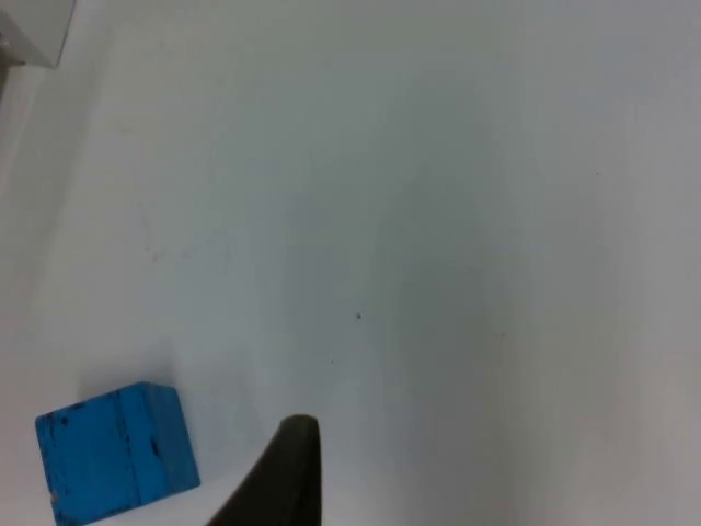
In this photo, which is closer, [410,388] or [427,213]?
[410,388]

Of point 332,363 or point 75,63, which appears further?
point 75,63

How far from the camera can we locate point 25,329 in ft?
1.14

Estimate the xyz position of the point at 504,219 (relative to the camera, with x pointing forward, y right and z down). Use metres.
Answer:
(0.351, 0.082, -0.033)

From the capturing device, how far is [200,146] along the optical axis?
0.37 metres

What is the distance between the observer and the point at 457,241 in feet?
1.15

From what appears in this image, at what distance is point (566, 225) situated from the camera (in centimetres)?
34.9

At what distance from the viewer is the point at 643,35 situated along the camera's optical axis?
14.76 inches

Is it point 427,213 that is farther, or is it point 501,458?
point 427,213

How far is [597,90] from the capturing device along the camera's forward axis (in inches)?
14.47

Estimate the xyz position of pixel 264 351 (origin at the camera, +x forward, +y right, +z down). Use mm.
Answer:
(339, -43, 35)

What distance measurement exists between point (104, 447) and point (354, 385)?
0.12m

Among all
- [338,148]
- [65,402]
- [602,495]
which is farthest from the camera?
[338,148]

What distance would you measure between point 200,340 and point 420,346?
0.11m

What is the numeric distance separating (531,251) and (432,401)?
0.09 meters

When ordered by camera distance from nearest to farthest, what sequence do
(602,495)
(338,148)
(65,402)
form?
(602,495) < (65,402) < (338,148)

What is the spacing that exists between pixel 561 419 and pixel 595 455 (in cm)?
2.2

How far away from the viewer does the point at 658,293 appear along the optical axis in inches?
13.32

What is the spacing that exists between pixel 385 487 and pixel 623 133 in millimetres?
224

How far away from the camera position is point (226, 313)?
0.34 meters

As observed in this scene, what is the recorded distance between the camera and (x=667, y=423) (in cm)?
32.2

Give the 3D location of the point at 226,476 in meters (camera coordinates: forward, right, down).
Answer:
(0.325, -0.060, 0.094)

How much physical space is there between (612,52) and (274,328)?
0.24 metres
